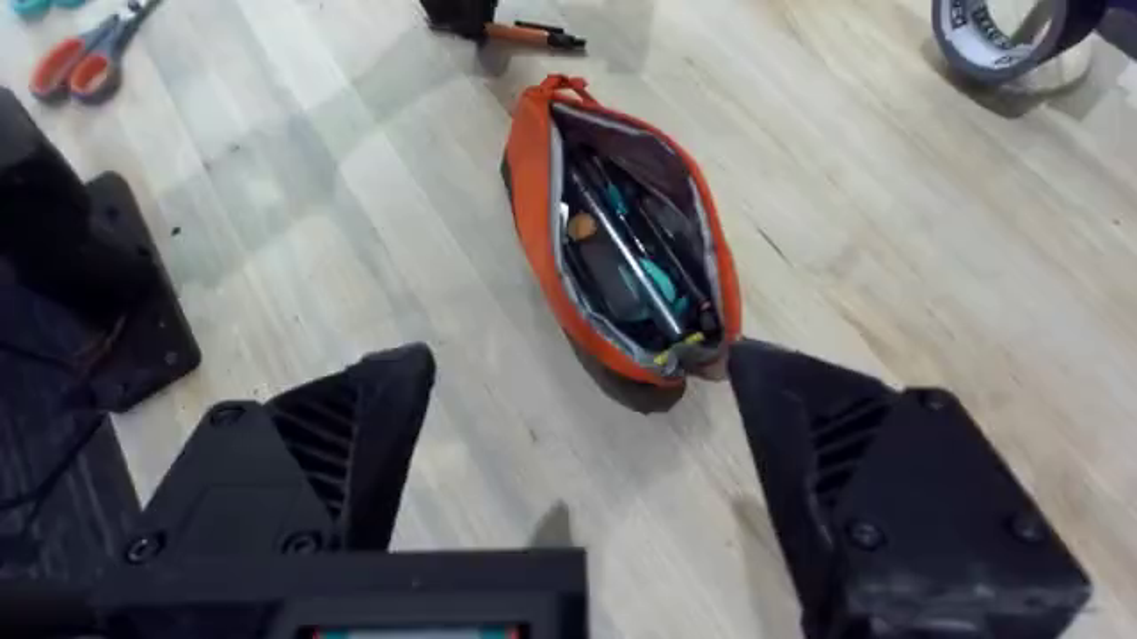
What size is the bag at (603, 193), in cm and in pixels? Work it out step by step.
Actual size ≈ 21.7 cm
Endpoints: (550, 76), (686, 373)
Apparent size = √((686 - 550)² + (373 - 76)²) = 327 px
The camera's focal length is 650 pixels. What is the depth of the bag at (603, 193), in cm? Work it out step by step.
Distance from the camera = focal length · actual size / apparent size = 650 · 21.7 / 327 = 43.1 cm
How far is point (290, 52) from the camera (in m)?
0.571
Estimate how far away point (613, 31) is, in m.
0.545
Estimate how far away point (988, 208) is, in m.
0.449
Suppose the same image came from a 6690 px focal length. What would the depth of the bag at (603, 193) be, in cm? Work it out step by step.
Distance from the camera = focal length · actual size / apparent size = 6690 · 21.7 / 327 = 444.0 cm
